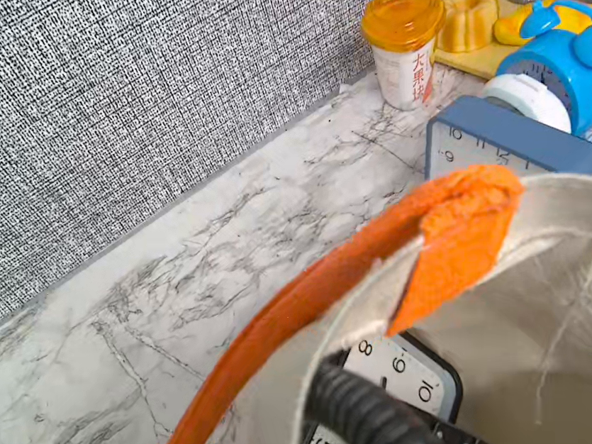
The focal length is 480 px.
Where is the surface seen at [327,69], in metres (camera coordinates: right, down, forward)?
(0.044, -0.203, 0.694)

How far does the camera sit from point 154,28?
0.536 m

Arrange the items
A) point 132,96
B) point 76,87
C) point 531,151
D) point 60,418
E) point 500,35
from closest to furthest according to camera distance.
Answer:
point 531,151
point 60,418
point 76,87
point 132,96
point 500,35

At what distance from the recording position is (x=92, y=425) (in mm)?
428

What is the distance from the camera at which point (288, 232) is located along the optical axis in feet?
1.700

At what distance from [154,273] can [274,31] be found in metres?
0.330

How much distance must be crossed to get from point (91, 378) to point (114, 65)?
1.039 ft

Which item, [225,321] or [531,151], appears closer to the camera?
[531,151]

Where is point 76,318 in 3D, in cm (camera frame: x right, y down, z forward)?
(-24.3, 10.1, 51.4)

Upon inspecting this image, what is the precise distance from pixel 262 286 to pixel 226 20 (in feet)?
1.019

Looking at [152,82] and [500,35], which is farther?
[500,35]

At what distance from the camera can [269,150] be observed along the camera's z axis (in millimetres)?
614

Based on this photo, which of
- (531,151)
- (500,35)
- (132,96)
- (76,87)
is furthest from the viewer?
(500,35)

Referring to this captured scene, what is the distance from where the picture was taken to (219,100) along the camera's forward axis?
62.4 centimetres

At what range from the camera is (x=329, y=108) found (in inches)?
25.09

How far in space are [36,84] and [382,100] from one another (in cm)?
40.4

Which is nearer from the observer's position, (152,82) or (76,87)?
(76,87)

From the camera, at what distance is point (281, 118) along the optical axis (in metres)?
0.652

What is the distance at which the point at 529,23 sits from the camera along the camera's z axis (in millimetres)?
480

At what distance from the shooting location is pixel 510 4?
2.347 feet

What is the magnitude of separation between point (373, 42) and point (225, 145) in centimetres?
23.1

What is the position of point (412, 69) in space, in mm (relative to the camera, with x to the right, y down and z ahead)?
(135, -164, 566)

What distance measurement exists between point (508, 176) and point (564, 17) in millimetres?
444
